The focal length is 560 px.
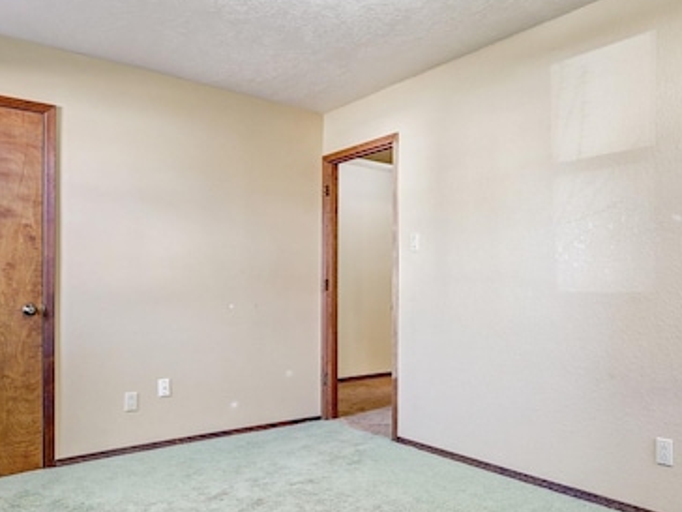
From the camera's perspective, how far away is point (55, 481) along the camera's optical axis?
3290mm

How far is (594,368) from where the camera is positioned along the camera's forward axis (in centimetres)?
265

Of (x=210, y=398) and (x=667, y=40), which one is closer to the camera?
(x=667, y=40)

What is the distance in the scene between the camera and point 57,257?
369 centimetres

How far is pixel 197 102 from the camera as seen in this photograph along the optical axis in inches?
168

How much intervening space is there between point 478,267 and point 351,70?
1.57m

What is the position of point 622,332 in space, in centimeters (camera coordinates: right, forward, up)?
(138, 255, -37)

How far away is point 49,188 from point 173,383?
1.46 metres

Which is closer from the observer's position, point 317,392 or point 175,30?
point 175,30

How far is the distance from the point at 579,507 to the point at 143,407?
2.84 m

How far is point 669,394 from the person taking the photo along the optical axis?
7.68 ft

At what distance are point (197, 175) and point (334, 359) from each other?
1.78 meters

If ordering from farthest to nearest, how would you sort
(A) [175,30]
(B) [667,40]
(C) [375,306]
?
1. (C) [375,306]
2. (A) [175,30]
3. (B) [667,40]

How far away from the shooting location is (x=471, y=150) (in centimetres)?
348

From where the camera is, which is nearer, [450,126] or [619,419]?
[619,419]

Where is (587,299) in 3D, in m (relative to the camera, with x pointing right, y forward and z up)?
(1.27, 2.72, -0.22)

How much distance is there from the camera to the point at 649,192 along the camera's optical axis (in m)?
2.49

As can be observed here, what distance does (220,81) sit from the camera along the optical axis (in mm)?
4201

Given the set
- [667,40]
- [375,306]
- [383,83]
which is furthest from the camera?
[375,306]

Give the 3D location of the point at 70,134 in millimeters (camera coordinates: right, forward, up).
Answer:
(-1644, 3793, 737)

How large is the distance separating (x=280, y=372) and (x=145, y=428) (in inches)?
41.5

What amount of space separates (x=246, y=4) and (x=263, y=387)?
2692mm

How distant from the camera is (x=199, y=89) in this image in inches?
169
